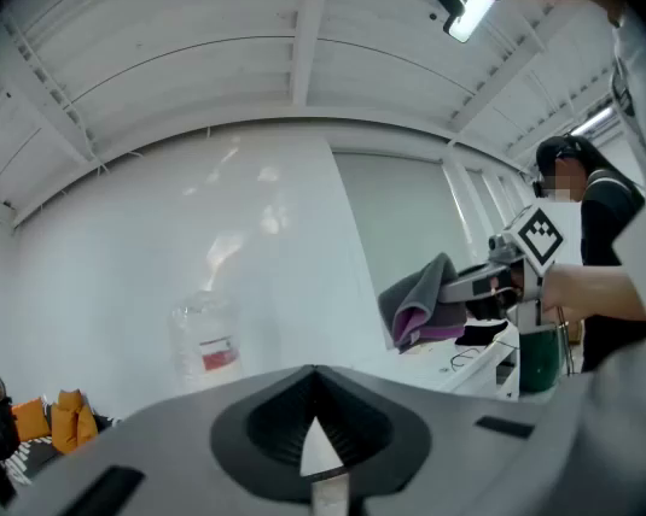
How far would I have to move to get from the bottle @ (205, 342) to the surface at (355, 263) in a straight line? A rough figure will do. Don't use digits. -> Nine hundred thirty millimetres.
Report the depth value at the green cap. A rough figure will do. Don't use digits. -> Not in view.
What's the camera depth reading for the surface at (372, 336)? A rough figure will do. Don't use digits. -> One thousand forty-five millimetres.
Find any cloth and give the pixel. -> (422, 300)
